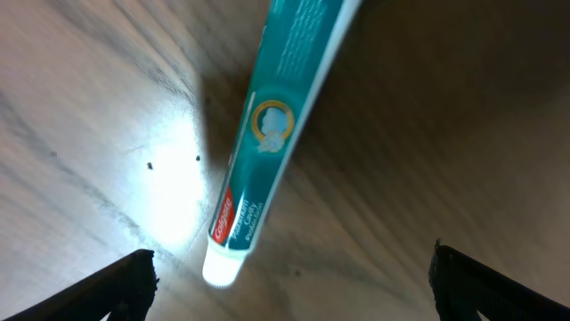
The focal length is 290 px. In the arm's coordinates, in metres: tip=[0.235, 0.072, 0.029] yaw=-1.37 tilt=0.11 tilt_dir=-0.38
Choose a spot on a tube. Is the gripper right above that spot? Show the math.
Tube: pixel (307, 23)
Going straight down, the gripper lands at: (279, 200)
Gap right in the picture ~ 0.008 m
Gap up in the picture ~ 0.075 m
Picture right, in the arm's axes = (cos(yaw), sin(yaw)) = (cos(-1.37), sin(-1.37)) = (0.199, -0.980)
Picture up, in the arm's axes = (-sin(yaw), cos(yaw)) = (0.980, 0.199)
Move = gap right * picture right + gap up * picture up = 0.008 * (0.199, -0.980) + 0.075 * (0.980, 0.199) = (0.075, 0.007) m
Goal = tip + move = (0.235, 0.072) + (0.075, 0.007) = (0.310, 0.079) m
Distance to move = sqrt(0.075**2 + 0.007**2) = 0.075 m
Lined up (within 0.02 m)? 0.075 >= 0.02, so no
